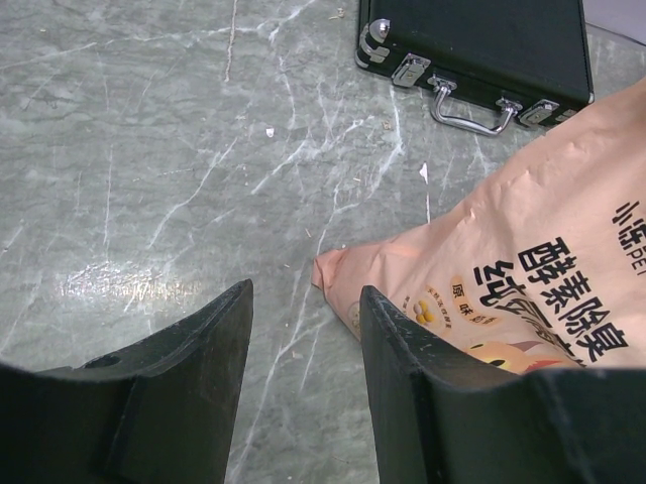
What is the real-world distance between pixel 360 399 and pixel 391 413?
294 mm

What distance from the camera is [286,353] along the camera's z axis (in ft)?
1.147

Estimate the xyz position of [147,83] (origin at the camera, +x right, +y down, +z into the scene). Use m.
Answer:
(-0.162, -0.151, 0.365)

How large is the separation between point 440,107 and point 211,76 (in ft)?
0.840

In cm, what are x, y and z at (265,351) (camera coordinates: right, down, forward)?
(-4.9, 9.3, 34.5)

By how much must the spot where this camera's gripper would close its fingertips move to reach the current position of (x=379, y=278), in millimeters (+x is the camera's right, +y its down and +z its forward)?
(49, 8, 150)

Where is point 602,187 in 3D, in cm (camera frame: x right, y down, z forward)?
(12.2, -2.5, 17.1)

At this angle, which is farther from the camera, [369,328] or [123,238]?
[123,238]

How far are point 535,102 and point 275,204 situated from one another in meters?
0.343

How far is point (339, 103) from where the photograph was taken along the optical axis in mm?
429

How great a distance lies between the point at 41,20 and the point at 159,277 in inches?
9.98

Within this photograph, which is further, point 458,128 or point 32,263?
point 458,128

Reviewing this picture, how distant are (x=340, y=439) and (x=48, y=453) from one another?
341 mm

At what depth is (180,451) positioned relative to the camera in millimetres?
77

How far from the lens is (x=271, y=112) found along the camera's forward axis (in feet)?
1.312

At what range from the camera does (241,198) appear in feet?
1.211

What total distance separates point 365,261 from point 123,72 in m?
0.281

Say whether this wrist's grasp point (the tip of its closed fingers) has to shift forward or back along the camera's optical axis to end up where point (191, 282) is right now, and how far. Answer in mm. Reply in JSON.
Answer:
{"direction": "forward", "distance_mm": 188}

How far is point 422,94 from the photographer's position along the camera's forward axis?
0.470 m

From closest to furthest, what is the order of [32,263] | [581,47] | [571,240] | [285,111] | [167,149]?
1. [571,240]
2. [32,263]
3. [167,149]
4. [285,111]
5. [581,47]

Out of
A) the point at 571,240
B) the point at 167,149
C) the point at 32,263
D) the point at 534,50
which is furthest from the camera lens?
the point at 534,50

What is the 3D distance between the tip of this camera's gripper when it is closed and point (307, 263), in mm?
226

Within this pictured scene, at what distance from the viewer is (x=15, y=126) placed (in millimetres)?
321

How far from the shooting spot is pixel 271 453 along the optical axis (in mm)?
327

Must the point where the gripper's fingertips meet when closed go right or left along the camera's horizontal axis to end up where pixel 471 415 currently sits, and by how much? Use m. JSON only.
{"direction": "right", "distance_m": 0.024}

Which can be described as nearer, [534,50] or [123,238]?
[123,238]

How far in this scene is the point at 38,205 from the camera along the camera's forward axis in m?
0.314
